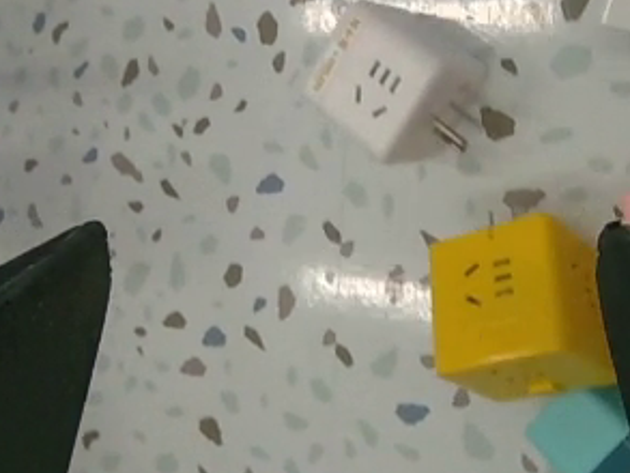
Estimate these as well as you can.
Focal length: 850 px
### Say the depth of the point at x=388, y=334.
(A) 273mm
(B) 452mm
B

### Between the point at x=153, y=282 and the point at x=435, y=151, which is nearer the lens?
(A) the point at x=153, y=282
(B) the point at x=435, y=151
B

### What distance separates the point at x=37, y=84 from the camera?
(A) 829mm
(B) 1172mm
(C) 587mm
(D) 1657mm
C

